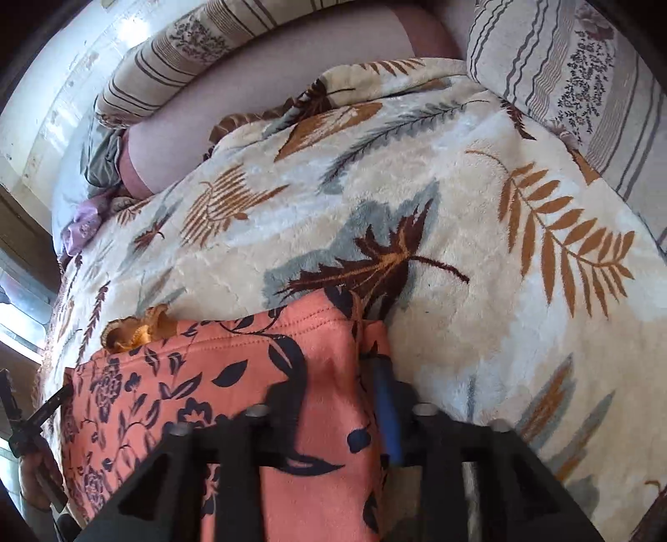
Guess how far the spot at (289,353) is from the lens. 135 mm
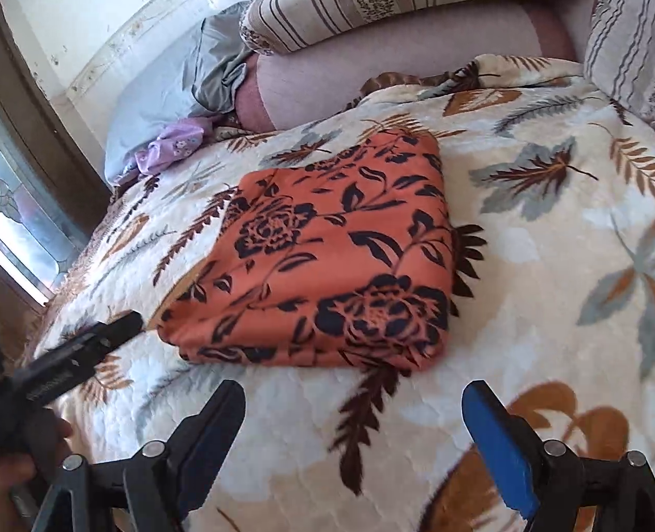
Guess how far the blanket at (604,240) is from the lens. 196 mm
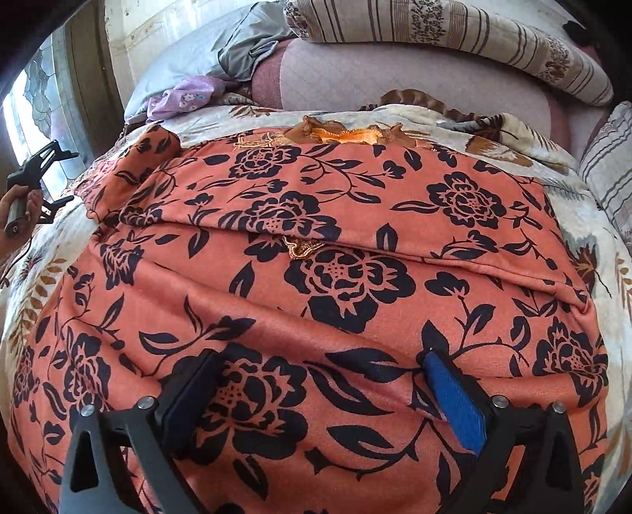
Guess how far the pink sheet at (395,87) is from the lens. 353 mm
